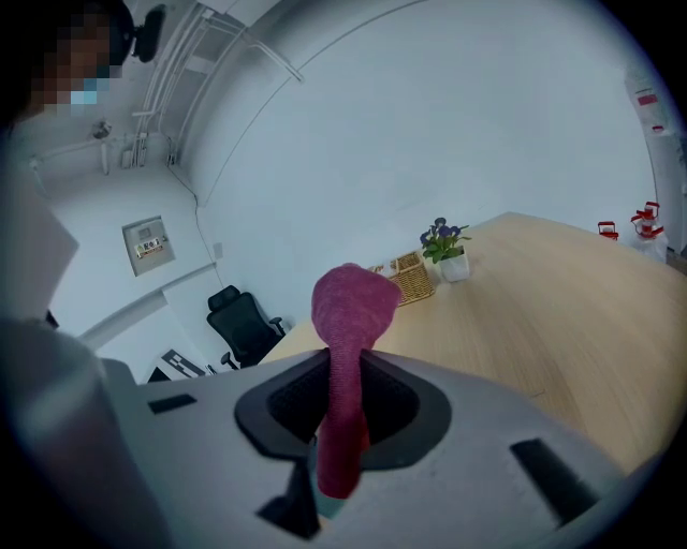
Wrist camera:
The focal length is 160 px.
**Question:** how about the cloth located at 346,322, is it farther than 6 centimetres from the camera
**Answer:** yep

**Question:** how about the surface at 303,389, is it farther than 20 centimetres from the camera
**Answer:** nope

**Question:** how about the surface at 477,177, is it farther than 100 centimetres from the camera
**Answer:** nope

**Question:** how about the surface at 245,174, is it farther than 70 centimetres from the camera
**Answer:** yep

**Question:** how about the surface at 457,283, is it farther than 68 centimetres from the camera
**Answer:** nope

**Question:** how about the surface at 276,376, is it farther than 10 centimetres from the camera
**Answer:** nope

